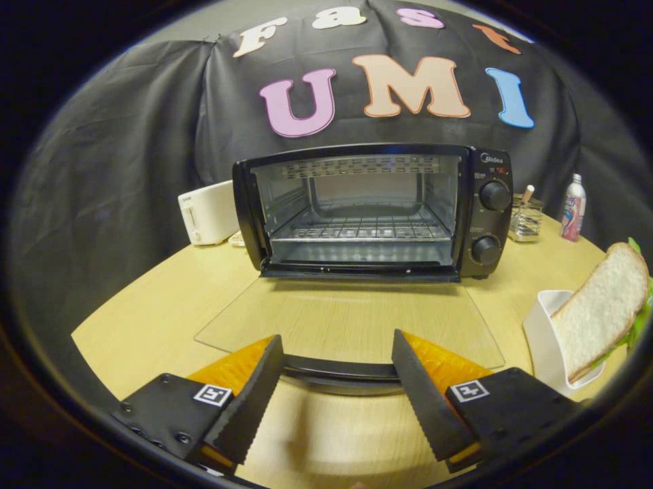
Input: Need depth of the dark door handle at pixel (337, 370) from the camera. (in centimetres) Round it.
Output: 13 cm
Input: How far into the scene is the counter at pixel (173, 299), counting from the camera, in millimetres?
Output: 295 mm
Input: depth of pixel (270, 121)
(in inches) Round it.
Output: 26 in
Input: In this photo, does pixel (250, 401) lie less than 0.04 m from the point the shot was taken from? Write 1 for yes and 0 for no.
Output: 0
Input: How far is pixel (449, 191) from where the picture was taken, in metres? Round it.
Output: 0.24 m
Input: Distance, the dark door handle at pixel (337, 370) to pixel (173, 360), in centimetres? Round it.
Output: 19 cm
